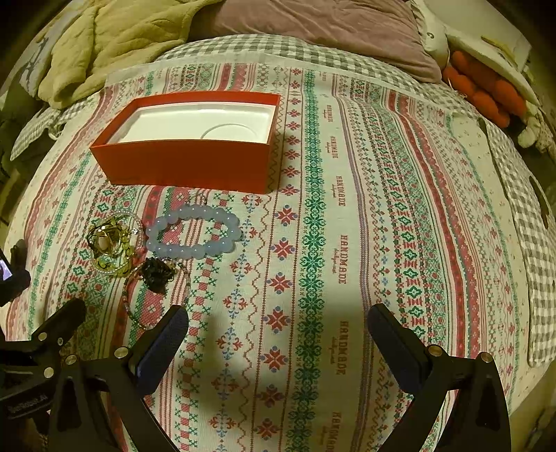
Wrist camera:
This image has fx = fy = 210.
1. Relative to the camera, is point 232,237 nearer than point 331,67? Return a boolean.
True
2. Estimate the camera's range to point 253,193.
About 18.9 cm.
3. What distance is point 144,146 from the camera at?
About 13.8 cm.
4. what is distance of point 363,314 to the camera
About 15.0 cm.
